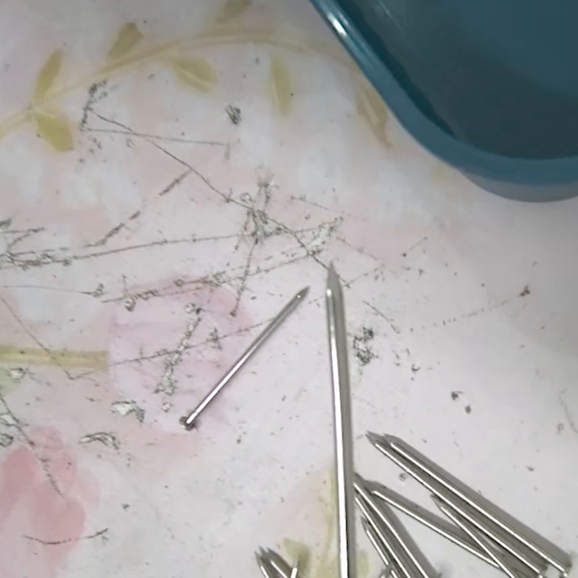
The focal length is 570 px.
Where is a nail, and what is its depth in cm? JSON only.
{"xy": [298, 296], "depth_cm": 23.0}
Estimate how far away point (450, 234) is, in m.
0.214
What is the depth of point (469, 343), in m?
0.208
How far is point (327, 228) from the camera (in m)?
0.229
